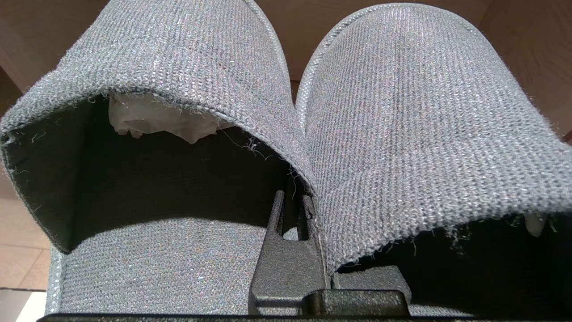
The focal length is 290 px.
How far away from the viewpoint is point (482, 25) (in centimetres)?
88.6

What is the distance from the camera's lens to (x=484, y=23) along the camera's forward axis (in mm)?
892

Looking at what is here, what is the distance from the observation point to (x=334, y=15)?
36.83 inches
